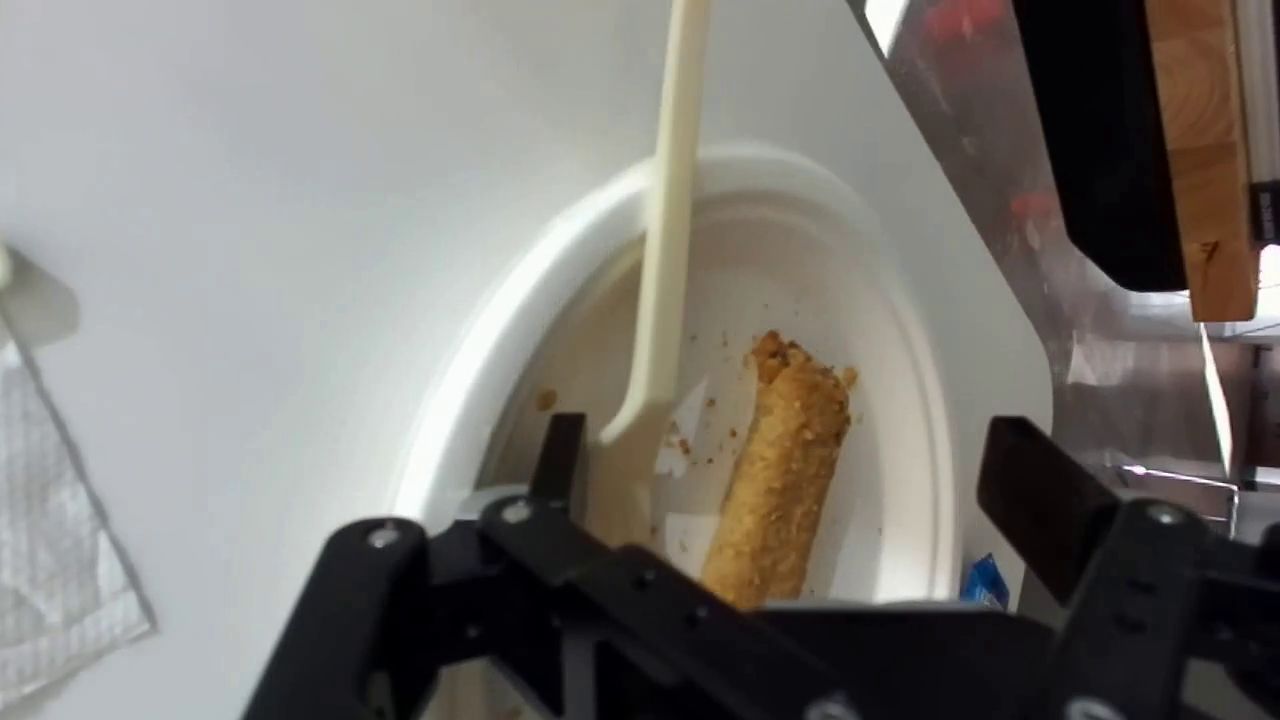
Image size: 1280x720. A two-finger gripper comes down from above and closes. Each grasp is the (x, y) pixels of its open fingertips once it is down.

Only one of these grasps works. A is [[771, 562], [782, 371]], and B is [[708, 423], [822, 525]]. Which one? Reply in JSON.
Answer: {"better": "B", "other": "too_narrow"}

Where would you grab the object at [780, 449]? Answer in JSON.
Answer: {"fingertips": [[706, 447], [830, 496]]}

